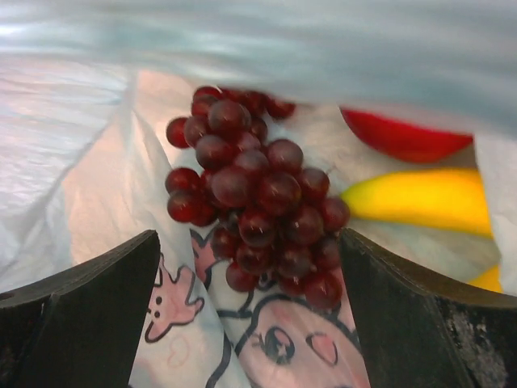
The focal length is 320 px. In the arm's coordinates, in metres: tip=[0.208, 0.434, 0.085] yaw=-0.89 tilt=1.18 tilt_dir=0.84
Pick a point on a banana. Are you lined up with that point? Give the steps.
Banana: at (444, 198)
Where the gripper would land if it went straight down: (254, 240)
Error right in the picture ~ 0.089 m
Error up in the picture ~ 0.018 m
Picture right, in the arm's axes = (cos(yaw), sin(yaw)) = (cos(-0.89), sin(-0.89)) = (0.629, -0.777)
Picture up, in the arm's axes = (-sin(yaw), cos(yaw)) = (0.777, 0.629)
Move = error right * picture right + error up * picture up = 0.089 * (0.629, -0.777) + 0.018 * (0.777, 0.629) = (0.070, -0.058) m
Goal = tip + move = (0.208, 0.434) + (0.070, -0.058) = (0.278, 0.376) m
Distance to move = sqrt(0.070**2 + (-0.058)**2) = 0.091 m
Lined up (within 0.02 m)? 0.091 >= 0.02, so no
